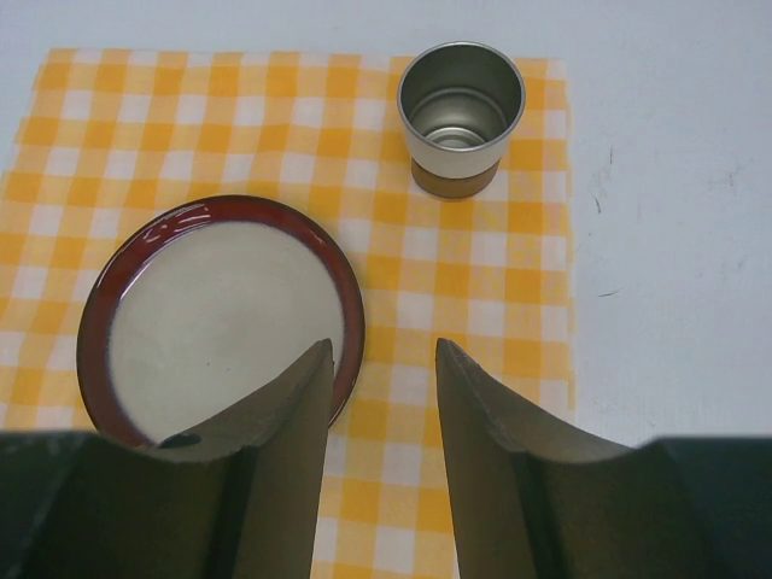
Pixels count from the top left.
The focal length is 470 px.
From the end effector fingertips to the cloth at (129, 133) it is 357 mm.
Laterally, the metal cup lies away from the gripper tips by 54 mm to the right.
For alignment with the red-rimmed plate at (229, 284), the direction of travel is left.
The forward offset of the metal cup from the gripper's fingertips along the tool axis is 238 mm.
